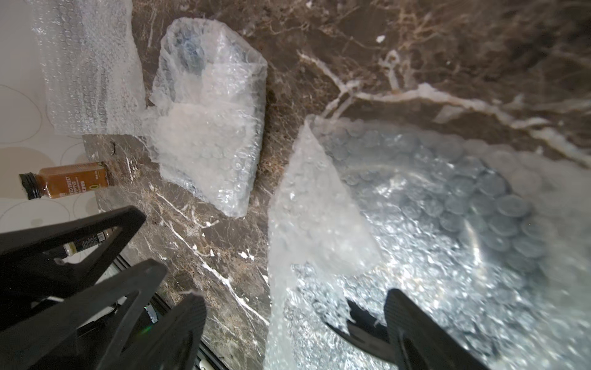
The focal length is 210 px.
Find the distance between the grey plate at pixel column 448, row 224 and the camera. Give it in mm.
109 mm

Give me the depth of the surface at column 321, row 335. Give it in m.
0.200 m

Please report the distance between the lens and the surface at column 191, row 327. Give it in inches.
3.3 in

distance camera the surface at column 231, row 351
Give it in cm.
30.7 cm

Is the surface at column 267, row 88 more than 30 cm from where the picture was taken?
no

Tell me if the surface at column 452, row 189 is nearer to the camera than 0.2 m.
yes

